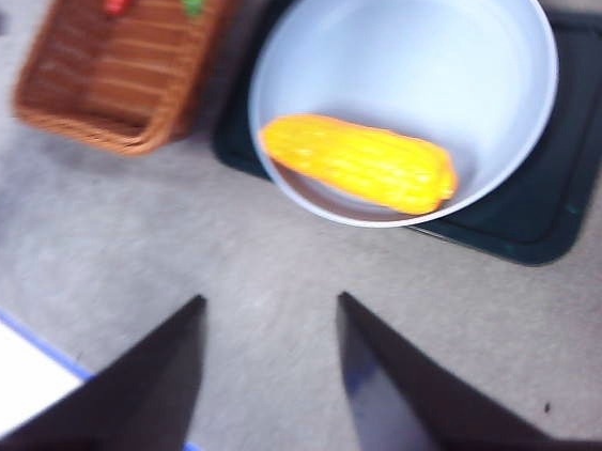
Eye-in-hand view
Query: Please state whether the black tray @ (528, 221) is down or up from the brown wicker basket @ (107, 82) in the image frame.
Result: Down
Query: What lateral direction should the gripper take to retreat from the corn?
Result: Left
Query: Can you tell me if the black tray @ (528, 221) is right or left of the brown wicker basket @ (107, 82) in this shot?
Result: Right
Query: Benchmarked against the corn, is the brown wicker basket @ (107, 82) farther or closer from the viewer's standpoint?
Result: Farther
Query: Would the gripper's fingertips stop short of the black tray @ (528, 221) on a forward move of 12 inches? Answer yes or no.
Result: No
